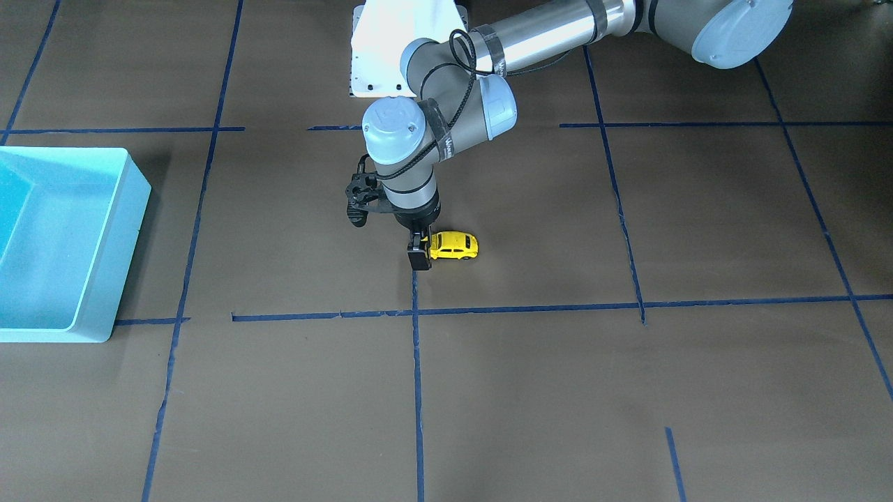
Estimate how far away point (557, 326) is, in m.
0.84
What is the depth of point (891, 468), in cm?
75.8
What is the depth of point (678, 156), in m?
1.00
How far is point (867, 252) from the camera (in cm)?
92.5
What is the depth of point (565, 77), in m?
1.07
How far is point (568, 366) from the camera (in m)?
0.81
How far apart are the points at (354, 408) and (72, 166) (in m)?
0.67
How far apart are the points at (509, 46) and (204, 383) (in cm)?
70.2
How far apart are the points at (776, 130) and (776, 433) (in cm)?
63.6
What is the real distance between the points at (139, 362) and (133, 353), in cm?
1.7
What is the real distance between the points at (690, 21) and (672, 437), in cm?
62.0
